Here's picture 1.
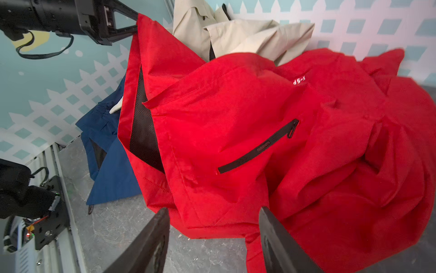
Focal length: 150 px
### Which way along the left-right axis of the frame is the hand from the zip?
left

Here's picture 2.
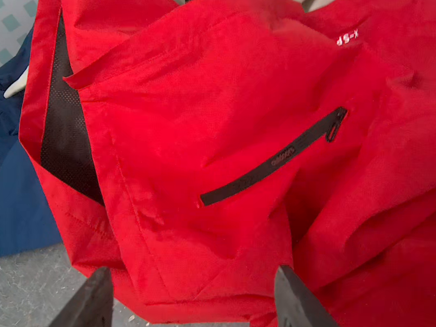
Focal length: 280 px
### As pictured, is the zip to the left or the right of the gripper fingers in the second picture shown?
right

